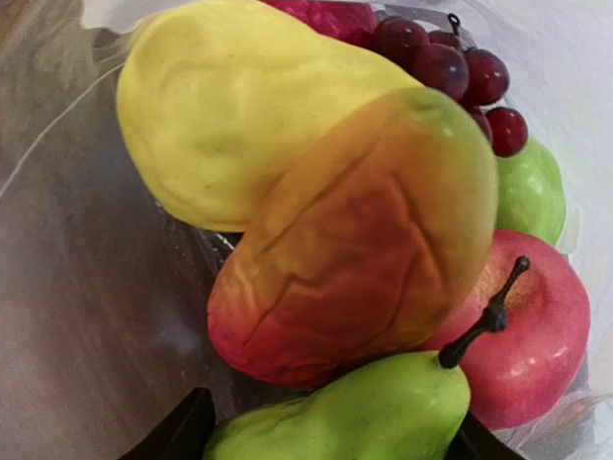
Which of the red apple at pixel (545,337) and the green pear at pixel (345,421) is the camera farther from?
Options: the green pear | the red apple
the red apple
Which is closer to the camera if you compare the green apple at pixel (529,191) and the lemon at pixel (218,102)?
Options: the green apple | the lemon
the lemon
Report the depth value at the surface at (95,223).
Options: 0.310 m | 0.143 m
0.143 m
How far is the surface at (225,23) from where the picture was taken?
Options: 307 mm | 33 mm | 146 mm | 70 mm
70 mm
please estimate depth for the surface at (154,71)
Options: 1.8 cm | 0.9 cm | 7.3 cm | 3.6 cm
7.3 cm
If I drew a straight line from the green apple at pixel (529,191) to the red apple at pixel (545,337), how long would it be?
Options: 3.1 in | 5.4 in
3.1 in
